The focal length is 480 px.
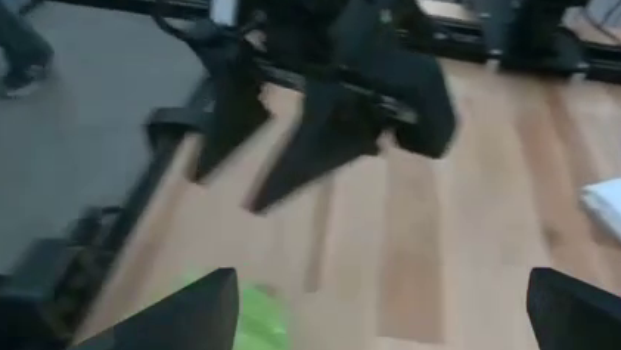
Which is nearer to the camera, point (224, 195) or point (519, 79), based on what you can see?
point (224, 195)

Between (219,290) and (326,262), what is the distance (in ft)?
0.864

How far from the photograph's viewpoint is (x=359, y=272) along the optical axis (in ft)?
1.130

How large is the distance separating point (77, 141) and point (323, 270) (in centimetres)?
157.6

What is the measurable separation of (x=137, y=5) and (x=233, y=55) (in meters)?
0.416

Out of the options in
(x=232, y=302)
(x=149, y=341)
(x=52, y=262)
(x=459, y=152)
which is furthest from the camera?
(x=459, y=152)

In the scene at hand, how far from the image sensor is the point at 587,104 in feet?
1.785

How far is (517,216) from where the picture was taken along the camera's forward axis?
0.400 metres

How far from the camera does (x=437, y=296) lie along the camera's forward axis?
332 mm

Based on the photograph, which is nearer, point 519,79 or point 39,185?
point 519,79

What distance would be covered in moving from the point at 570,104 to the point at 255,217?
1.299 feet

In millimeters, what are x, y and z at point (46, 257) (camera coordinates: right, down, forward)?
(-148, 47, 274)

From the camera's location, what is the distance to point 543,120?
1.686ft

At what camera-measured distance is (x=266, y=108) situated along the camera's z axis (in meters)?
0.302

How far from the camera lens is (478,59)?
0.592 m

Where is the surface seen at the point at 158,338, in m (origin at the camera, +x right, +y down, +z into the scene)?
(-0.022, 0.024, 0.071)

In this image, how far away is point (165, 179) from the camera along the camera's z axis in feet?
1.325

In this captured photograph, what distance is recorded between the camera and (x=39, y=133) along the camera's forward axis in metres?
1.703

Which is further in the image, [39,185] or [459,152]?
[39,185]

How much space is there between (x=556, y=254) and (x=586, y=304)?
327mm

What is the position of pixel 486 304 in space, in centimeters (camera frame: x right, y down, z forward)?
(12.5, 9.2, 32.9)

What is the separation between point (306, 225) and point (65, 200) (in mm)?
1330

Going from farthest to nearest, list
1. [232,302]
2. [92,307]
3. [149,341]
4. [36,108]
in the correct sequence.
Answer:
[36,108]
[92,307]
[232,302]
[149,341]
